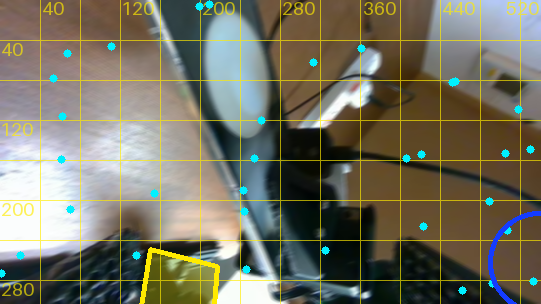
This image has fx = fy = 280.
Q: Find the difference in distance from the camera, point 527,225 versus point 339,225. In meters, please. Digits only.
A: 0.491
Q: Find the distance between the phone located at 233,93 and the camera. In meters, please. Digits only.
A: 0.119
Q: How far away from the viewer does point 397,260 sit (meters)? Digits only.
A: 0.097
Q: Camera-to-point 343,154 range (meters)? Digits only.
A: 0.237
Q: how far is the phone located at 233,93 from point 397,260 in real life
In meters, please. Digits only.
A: 0.092
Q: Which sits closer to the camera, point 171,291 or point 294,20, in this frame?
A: point 294,20
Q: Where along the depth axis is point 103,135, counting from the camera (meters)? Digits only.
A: 0.275
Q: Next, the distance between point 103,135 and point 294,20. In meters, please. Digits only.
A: 0.263
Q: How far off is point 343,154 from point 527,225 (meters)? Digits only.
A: 0.759
